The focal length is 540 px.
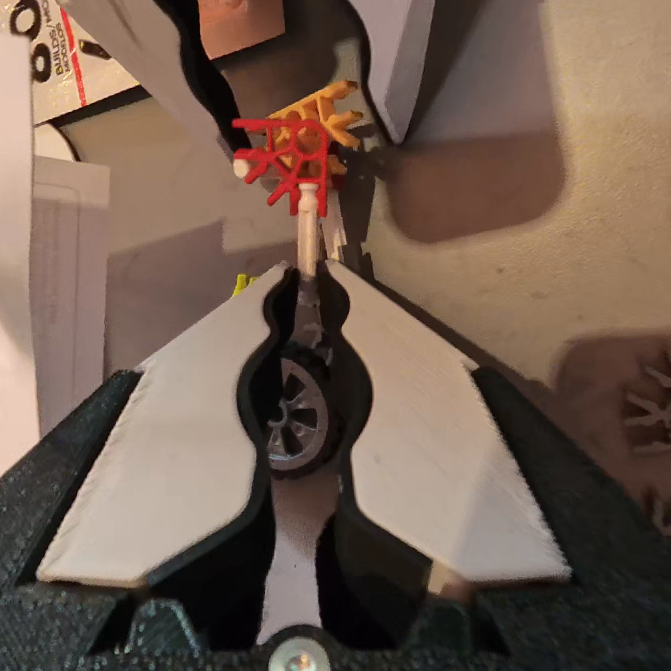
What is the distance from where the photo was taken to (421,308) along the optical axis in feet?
0.526

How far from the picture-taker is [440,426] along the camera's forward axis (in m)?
0.084

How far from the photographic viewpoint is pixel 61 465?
76 mm

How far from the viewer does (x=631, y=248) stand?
138 mm

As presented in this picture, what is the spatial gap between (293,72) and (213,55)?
0.027 metres

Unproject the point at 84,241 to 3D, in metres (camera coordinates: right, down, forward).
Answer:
(-0.068, -0.026, 0.140)

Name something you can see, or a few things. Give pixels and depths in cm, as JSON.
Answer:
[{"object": "white rod", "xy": [306, 232], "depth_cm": 13.8}, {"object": "red connector", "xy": [285, 163], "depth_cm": 13.6}, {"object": "orange connector", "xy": [323, 117], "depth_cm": 13.4}, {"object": "grey wheel", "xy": [298, 419], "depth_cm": 17.7}]

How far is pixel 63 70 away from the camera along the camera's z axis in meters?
0.192

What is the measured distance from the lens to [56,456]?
7.7cm

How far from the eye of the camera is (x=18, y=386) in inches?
3.20

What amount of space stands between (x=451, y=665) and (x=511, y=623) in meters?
0.011

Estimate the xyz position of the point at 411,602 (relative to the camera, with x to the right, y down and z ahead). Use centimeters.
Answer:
(1.0, 3.4, 7.0)

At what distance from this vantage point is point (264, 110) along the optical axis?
0.171 m
